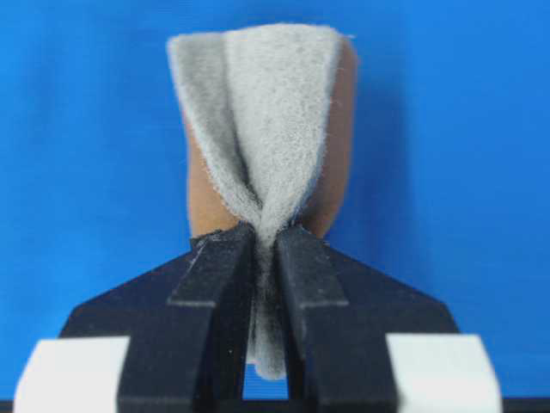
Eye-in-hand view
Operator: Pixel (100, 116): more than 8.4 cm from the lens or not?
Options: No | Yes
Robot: Yes
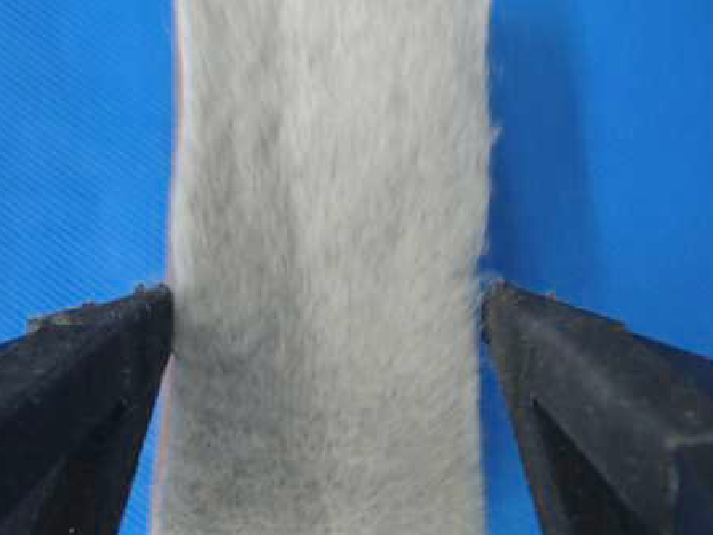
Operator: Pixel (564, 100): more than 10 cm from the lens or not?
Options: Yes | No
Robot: Yes
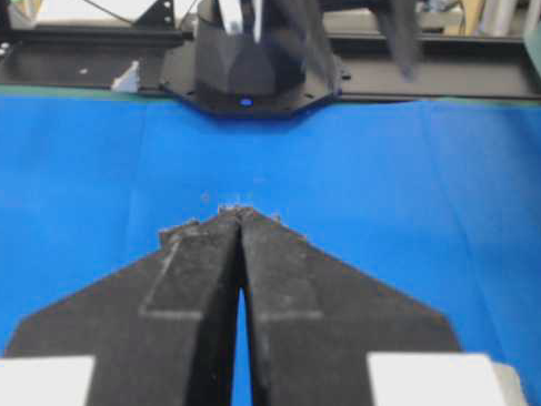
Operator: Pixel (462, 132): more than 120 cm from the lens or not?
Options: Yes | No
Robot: No
